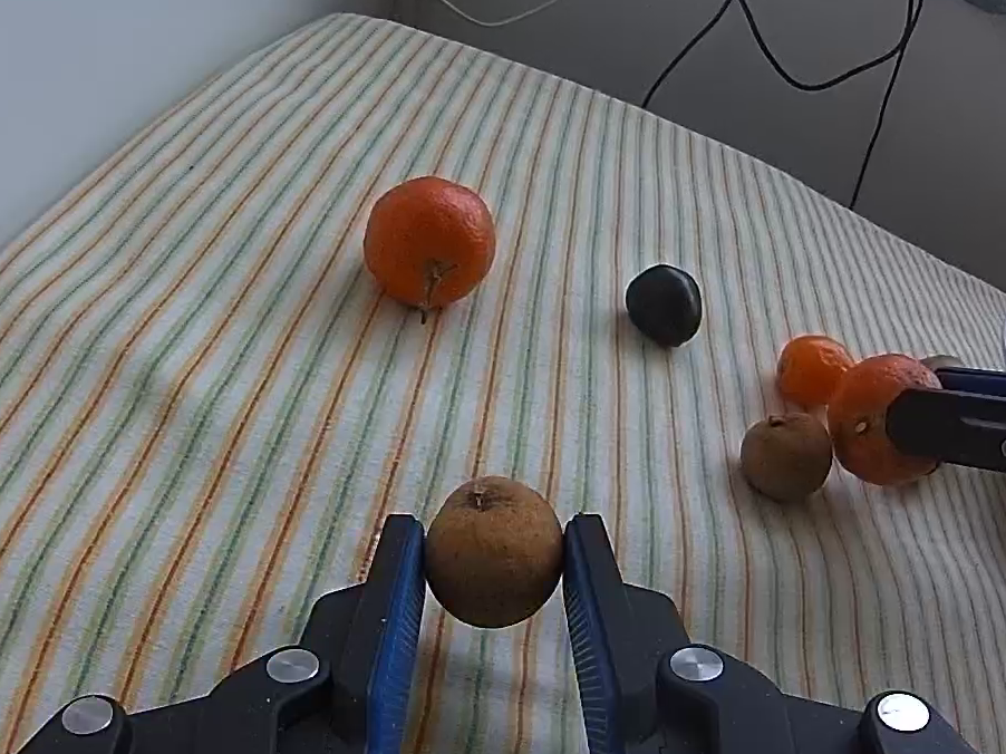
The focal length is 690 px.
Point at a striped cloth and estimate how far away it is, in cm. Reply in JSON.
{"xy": [116, 454], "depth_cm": 13.4}
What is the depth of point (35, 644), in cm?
10.0
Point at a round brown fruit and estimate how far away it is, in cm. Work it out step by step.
Pixel: (494, 552)
Edges: (452, 614), (537, 491)
Size in pixels = sqrt((537 - 452)^2 + (614 - 491)^2) = 150 px
Physical size ≈ 2.6 cm
Depth = focal length * physical size / size in pixels = 690 * 2.6 / 150 = 12.0 cm
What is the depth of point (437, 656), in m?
0.125
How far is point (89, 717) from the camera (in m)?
0.062
